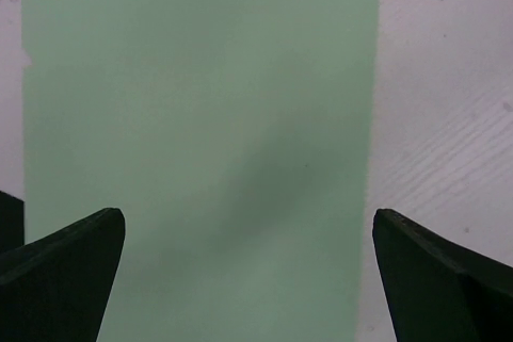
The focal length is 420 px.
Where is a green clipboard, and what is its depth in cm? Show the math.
Location: (199, 77)
Edges: (25, 154), (367, 154)
Apparent size = 367 - 25 = 342 px
Actual size ≈ 21.9 cm
Distance from the camera = focal length * actual size / apparent size = 420 * 21.9 / 342 = 26.9 cm
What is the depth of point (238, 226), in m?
0.264
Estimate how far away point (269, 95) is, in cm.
25.4
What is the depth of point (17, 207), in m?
0.273
